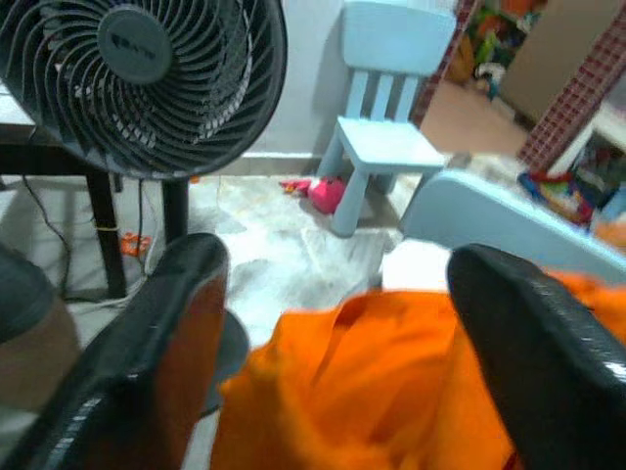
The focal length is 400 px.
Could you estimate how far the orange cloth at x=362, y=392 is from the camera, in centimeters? 23.9 centimeters.
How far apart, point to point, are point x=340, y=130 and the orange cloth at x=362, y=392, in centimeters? Somewhere around 115.6 centimeters.
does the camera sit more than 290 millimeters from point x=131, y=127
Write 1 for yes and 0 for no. 1
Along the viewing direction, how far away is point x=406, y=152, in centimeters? 126.0 centimeters or so.
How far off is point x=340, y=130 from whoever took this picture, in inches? Point x=340, y=130 sits about 51.5 inches away.
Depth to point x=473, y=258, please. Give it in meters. About 0.093 meters from the camera.
